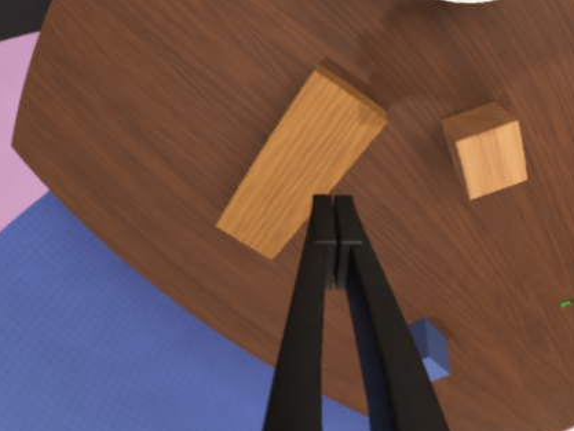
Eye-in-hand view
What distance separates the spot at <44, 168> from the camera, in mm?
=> Close to 322 millimeters.
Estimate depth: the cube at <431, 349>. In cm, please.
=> The camera is 29.6 centimeters from the cube at <431, 349>.
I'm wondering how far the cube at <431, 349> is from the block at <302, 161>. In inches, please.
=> Looks like 9.3 inches.
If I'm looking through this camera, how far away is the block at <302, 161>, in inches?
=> The depth is 8.6 inches.
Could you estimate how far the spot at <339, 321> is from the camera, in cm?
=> The camera is 35.1 centimeters from the spot at <339, 321>.
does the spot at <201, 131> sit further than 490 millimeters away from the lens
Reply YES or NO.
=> NO.
